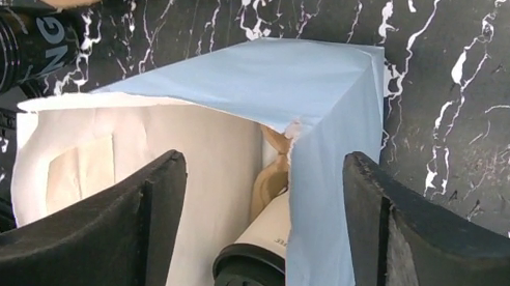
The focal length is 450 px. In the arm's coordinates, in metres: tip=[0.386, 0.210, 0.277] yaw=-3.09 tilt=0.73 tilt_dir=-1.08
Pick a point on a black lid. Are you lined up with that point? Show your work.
Black lid: pixel (249, 267)
Where the gripper would land, going straight down: (373, 68)
Gap right in the picture ≈ -0.066 m
Gap up in the picture ≈ -0.131 m
Picture right, in the arm's axes = (cos(yaw), sin(yaw)) = (cos(-3.09), sin(-3.09)) = (-0.999, -0.052)
Picture up, in the arm's axes = (-sin(yaw), cos(yaw)) = (0.052, -0.999)
Move = gap right * picture right + gap up * picture up = -0.066 * (-0.999, -0.052) + (-0.131) * (0.052, -0.999) = (0.059, 0.134) m
Target = tip + move = (0.386, 0.210) + (0.059, 0.134) = (0.445, 0.344) m
Length of the move = sqrt(0.059^2 + 0.134^2) = 0.146 m
Lined up (within 0.02 m)? 0.146 >= 0.02, so no
